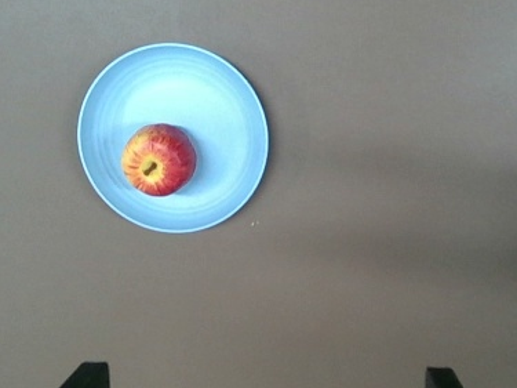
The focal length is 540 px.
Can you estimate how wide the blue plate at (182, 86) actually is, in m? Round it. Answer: Approximately 0.20 metres.
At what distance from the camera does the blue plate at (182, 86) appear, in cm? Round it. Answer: About 56 centimetres.
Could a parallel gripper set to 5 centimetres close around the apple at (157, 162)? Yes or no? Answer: no
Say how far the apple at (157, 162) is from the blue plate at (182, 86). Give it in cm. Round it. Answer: Estimated: 9 centimetres.
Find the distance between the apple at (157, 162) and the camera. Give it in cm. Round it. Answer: Around 52 centimetres.
